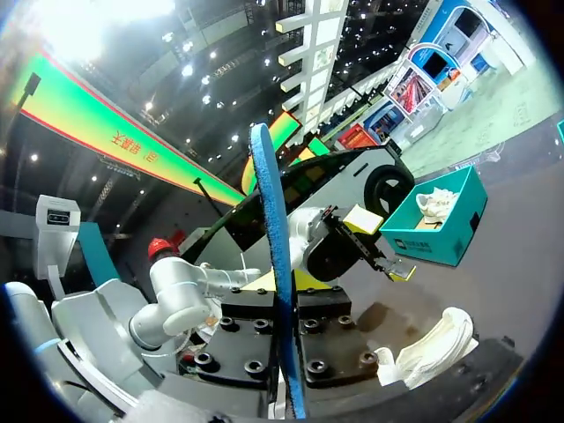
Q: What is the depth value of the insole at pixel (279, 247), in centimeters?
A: 8.8
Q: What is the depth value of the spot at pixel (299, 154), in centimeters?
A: 682.9
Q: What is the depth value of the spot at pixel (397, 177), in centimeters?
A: 273.2
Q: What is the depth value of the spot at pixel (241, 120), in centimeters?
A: 645.5
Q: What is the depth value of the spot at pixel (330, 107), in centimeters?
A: 724.6
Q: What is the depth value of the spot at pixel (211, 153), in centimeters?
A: 672.6
